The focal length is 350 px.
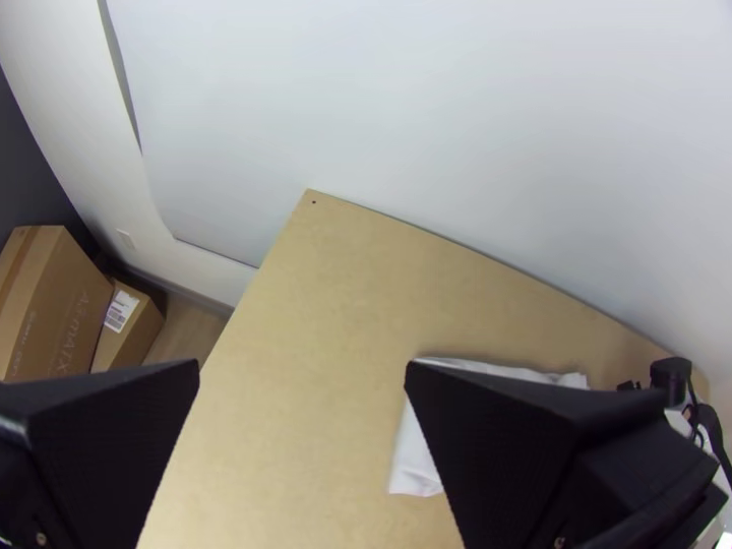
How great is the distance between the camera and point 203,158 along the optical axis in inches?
24.28

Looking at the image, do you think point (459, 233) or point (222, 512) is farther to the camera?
point (459, 233)

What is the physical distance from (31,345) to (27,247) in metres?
0.312

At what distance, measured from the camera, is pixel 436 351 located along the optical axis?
494 millimetres

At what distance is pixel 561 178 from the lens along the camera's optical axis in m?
0.450

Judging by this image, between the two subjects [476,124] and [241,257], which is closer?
[476,124]

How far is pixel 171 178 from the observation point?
0.696 m

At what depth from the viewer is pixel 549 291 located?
601 millimetres

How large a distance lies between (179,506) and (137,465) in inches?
15.16

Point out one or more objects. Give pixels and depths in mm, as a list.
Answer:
- t-shirt (419, 456): 407 mm

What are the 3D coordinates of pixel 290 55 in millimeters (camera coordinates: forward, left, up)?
(406, 90, 301)

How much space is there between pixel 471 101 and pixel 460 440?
1.428 ft

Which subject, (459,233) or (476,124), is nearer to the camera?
(476,124)

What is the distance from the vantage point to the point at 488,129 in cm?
43.0

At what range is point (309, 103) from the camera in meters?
0.469

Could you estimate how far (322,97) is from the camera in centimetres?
45.6

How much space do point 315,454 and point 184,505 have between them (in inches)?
7.01

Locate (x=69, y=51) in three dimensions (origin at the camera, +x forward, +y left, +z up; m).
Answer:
(0.413, 0.578, 0.479)
